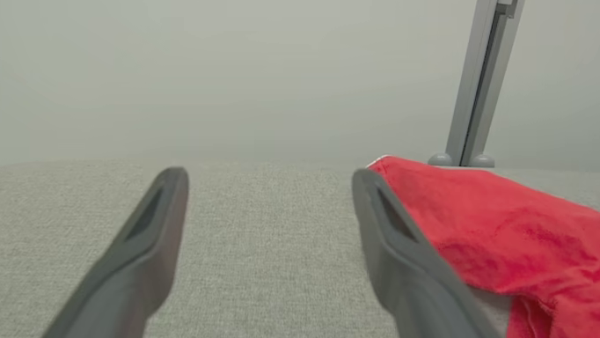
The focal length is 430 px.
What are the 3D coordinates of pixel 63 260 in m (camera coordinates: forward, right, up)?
(0.295, -0.165, -0.064)

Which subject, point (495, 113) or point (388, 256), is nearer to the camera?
point (388, 256)

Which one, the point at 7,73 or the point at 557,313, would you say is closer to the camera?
the point at 557,313

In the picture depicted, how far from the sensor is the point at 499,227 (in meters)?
0.267

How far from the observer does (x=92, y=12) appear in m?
0.642

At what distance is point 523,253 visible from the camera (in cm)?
25.4

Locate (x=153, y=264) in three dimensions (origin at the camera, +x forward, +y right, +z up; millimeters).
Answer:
(77, -26, -17)

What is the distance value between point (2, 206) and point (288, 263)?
263mm

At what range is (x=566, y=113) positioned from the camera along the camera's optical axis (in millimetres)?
710

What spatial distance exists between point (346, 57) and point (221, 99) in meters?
0.215

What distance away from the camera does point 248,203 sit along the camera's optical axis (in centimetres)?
36.4

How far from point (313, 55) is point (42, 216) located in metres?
0.453

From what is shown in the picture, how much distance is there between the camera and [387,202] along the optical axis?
0.095 meters

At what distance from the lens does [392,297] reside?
0.268 feet

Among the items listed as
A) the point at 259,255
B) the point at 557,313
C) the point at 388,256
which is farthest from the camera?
the point at 259,255

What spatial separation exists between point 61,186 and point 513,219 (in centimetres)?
37.8

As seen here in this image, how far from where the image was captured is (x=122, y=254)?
7.5 cm

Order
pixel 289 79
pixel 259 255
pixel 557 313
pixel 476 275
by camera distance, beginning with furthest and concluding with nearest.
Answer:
pixel 289 79 > pixel 259 255 > pixel 476 275 > pixel 557 313

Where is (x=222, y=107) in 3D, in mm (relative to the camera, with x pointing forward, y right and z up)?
(717, -131, 103)

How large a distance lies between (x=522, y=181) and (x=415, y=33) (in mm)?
319

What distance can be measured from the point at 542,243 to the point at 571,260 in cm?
1.6

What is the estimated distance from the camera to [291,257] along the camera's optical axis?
0.300 meters
